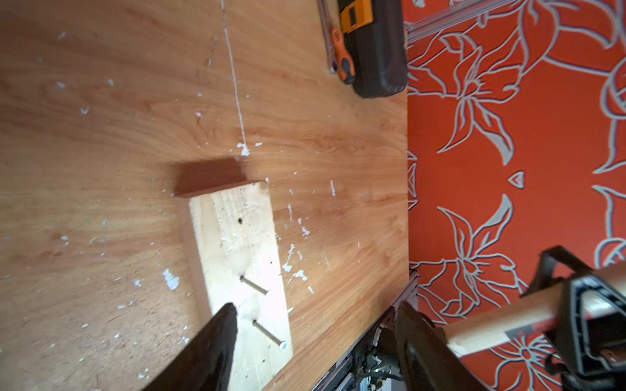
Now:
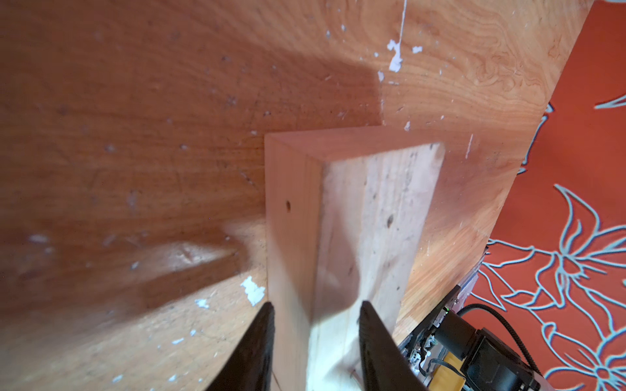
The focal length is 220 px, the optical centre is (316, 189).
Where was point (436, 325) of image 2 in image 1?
[375, 344]
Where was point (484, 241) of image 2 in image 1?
[403, 262]
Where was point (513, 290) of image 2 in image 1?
[445, 303]
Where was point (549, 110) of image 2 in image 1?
[414, 158]
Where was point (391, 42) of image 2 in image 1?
[239, 144]
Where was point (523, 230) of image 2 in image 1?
[432, 247]
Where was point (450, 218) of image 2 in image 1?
[341, 239]
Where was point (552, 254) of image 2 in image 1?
[456, 261]
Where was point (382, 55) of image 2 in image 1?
[234, 150]
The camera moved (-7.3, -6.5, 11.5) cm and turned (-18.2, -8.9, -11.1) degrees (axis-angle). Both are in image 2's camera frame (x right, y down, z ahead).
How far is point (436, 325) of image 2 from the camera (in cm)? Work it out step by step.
Match in image 1: (375, 344)
Lens distortion: small, but non-square pixels can throw off triangulation
Depth ≈ 42.8 cm
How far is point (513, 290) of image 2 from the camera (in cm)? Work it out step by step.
Match in image 1: (445, 303)
Lens distortion: small, but non-square pixels can throw off triangulation
Depth ≈ 61.5 cm
